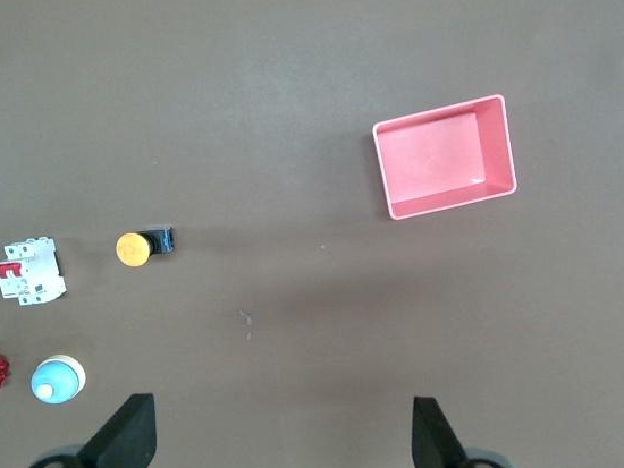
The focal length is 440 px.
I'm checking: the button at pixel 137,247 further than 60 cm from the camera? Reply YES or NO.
NO

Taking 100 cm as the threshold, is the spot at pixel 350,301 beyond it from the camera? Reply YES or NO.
NO

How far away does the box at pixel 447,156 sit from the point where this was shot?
54.8 cm

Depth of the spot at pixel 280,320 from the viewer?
59.3 cm

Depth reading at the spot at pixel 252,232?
57.2 cm

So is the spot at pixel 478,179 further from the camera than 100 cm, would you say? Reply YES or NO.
NO

